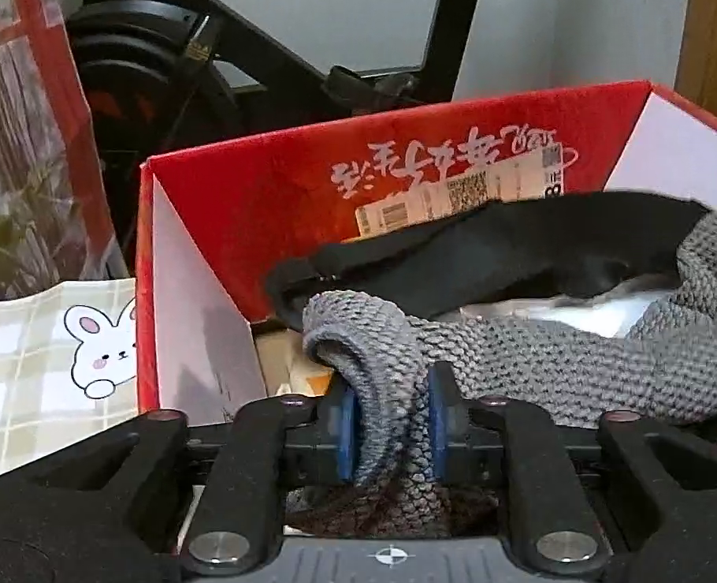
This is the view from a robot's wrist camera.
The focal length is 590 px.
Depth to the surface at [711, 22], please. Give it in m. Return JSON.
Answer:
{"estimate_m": 0.560}
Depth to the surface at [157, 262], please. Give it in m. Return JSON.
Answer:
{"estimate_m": 0.222}
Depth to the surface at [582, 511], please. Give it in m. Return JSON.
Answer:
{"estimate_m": 0.068}
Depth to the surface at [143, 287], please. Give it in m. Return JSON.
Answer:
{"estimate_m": 0.199}
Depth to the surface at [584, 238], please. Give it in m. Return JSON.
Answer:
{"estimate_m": 0.231}
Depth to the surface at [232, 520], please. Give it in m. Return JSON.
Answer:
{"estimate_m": 0.068}
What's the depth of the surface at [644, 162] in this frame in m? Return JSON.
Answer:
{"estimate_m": 0.328}
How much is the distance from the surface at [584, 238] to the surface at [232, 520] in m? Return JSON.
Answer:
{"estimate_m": 0.203}
